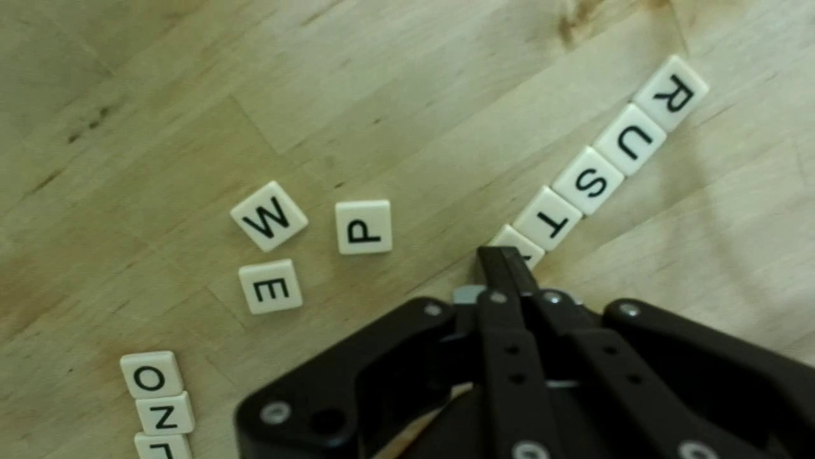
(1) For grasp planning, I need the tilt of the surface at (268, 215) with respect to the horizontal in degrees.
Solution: 0
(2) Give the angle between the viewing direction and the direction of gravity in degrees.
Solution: 24
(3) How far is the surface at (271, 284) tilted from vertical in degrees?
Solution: 89
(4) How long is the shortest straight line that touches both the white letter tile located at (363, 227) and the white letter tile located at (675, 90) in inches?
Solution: 3.4
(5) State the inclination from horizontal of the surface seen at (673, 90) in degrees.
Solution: 4
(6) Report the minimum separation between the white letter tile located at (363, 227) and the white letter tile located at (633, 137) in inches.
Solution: 2.8
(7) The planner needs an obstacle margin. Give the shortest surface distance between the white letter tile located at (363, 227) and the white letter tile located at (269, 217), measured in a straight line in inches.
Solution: 0.4
